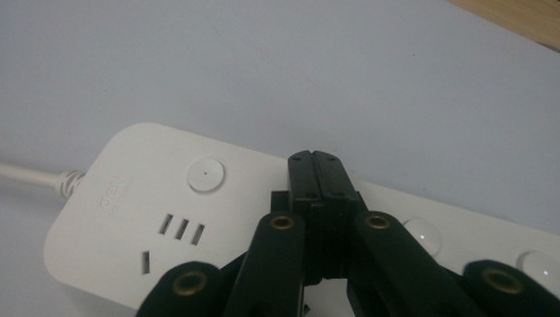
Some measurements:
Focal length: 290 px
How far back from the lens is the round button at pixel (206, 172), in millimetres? 112 mm.
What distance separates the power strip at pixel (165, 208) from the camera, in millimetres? 106 mm.
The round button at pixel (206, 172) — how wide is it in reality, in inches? 0.5 in.
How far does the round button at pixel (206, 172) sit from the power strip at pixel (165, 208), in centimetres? 2.0 cm.
